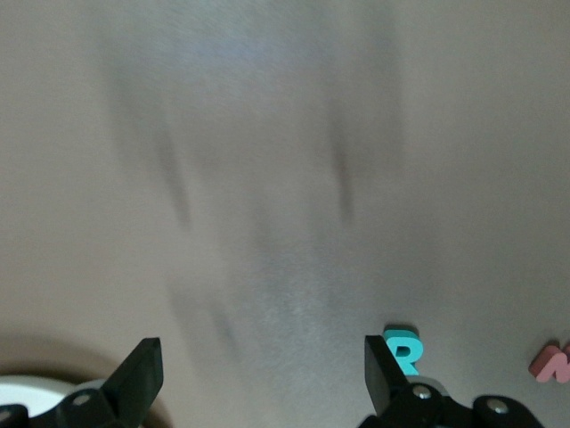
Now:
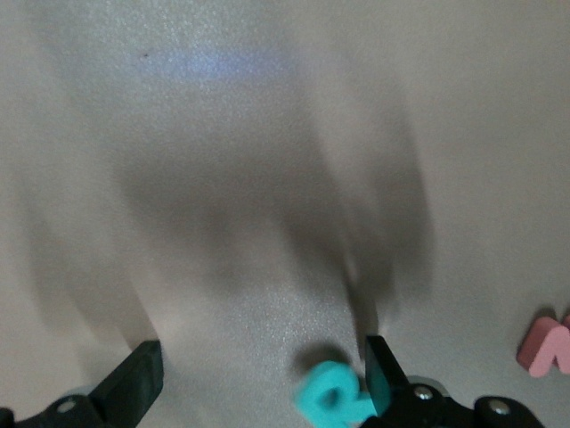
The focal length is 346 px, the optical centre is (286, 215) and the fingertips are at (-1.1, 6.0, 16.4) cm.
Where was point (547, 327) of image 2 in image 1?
[552, 352]
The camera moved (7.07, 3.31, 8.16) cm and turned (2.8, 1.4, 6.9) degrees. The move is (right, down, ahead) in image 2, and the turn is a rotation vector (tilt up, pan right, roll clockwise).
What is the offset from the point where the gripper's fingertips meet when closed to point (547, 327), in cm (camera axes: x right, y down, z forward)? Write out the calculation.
Match in image 1: (552, 352)
Lens distortion: small, but the point shifts too little to triangulate reliably
Depth ≈ 14.8 cm
Right of the camera ≈ 11.3 cm
Down from the camera ≈ 4.9 cm
From the fingertips = (right, down, depth) − fingertips = (11.3, 4.9, 14.8) − (-1.1, 6.0, 16.4) = (12.4, -1.1, -1.6) cm
Between the fingers? no
